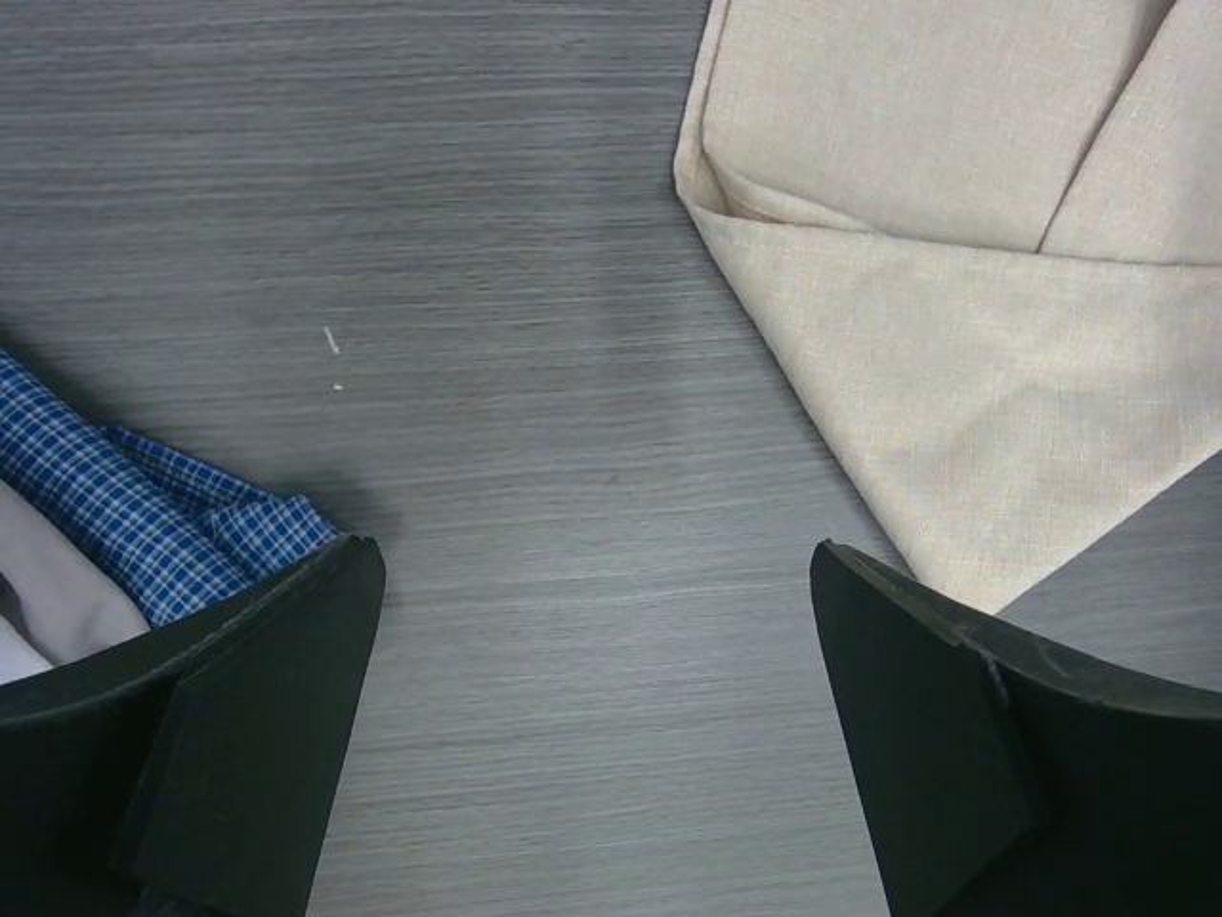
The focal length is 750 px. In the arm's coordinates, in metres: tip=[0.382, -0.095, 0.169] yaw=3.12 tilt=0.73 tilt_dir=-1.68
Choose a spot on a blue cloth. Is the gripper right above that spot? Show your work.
Blue cloth: pixel (134, 501)
Where the gripper would land: (570, 450)
Gap right in the image ≈ -0.151 m
Gap up in the image ≈ -0.011 m
Image right, in the arm's axes = (cos(yaw), sin(yaw)) = (cos(3.12), sin(3.12)) = (-1.000, 0.022)
Image up, in the arm's axes = (-sin(yaw), cos(yaw)) = (-0.022, -1.000)
Move = gap right * image right + gap up * image up = -0.151 * (-1.000, 0.022) + (-0.011) * (-0.022, -1.000) = (0.151, 0.008) m
Goal = tip + move = (0.382, -0.095) + (0.151, 0.008) = (0.533, -0.087) m
Length of the move = sqrt(0.151^2 + 0.008^2) = 0.151 m
Lined up (within 0.02 m)? 0.151 >= 0.02, so no
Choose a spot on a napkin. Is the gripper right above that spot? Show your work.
Napkin: pixel (955, 287)
Where the gripper would land: (570, 450)
Gap right in the image ≈ 0.153 m
Gap up in the image ≈ 0.065 m
Image right, in the arm's axes = (cos(yaw), sin(yaw)) = (cos(3.12), sin(3.12)) = (-1.000, 0.022)
Image up, in the arm's axes = (-sin(yaw), cos(yaw)) = (-0.022, -1.000)
Move = gap right * image right + gap up * image up = 0.153 * (-1.000, 0.022) + 0.065 * (-0.022, -1.000) = (-0.154, -0.062) m
Goal = tip + move = (0.382, -0.095) + (-0.154, -0.062) = (0.228, -0.157) m
Length of the move = sqrt((-0.154)^2 + (-0.062)^2) = 0.166 m
Lined up (within 0.02 m)? 0.166 >= 0.02, so no
